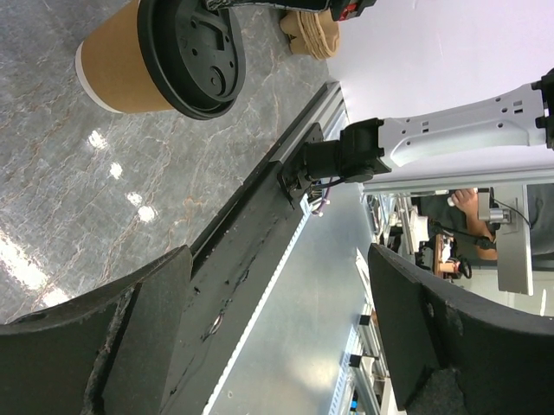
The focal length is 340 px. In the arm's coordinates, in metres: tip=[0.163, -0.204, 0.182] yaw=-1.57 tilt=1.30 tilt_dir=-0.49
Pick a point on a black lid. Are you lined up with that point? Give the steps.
Black lid: pixel (191, 45)
Where the gripper would land if it went straight down: (63, 253)
Gap right in the picture ≈ 0.008 m
Gap up in the picture ≈ 0.127 m
Picture right, in the arm's axes = (cos(yaw), sin(yaw)) = (cos(-1.57), sin(-1.57)) = (0.001, -1.000)
Picture up, in the arm's axes = (-sin(yaw), cos(yaw)) = (1.000, 0.001)
Move = gap right × picture right + gap up × picture up = 0.008 × (0.001, -1.000) + 0.127 × (1.000, 0.001) = (0.127, -0.008) m
New position = tip + move = (0.163, -0.204) + (0.127, -0.008) = (0.290, -0.212) m
Length of the move = √(0.127² + (-0.008)²) = 0.127 m
Lined up (within 0.02 m)? 0.127 ≥ 0.02, so no
